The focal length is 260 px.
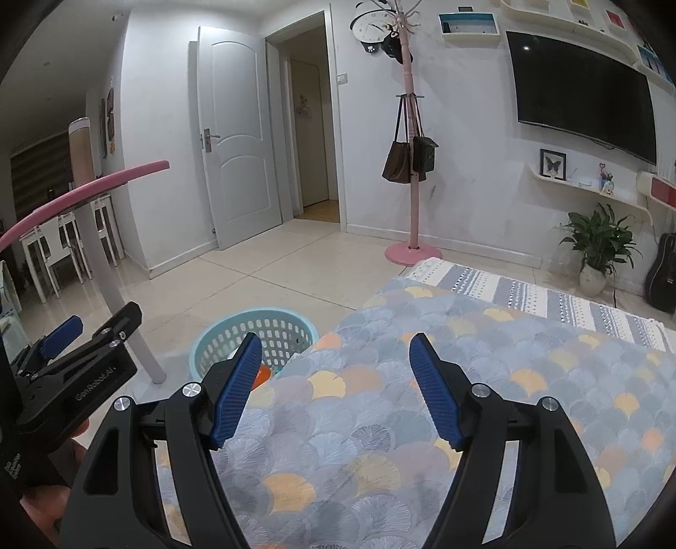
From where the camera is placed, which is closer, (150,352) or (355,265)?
(150,352)

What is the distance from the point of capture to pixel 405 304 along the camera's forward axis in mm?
452

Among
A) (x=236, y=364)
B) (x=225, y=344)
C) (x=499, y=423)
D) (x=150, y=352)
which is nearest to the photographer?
(x=499, y=423)

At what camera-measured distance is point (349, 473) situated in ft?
0.643

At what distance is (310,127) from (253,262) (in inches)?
86.31

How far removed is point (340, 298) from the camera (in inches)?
48.49

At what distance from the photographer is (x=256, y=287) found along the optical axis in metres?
1.393

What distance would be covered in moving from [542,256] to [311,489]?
1.769m

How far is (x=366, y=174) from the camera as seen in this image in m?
1.831

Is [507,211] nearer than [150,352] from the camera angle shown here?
No

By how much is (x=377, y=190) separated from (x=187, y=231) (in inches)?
59.78

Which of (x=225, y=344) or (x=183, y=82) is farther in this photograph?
(x=183, y=82)

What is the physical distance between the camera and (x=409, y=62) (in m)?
1.094

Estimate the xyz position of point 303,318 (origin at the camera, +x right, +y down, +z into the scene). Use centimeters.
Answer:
(-7.4, 9.3, 54.6)

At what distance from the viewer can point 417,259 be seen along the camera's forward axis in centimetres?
149.9

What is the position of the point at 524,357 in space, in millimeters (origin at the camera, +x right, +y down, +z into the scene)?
(272, 122, 295)

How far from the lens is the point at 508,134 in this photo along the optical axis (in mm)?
1138

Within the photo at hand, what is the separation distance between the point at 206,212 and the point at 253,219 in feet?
1.513

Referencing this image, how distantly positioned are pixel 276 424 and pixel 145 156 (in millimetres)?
1987

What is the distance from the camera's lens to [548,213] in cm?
117.8

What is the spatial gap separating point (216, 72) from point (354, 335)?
2.273m

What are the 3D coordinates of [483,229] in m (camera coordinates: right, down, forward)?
(0.949, -0.294, 1.491)

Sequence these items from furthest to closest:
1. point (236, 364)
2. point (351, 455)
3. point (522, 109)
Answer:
1. point (522, 109)
2. point (351, 455)
3. point (236, 364)
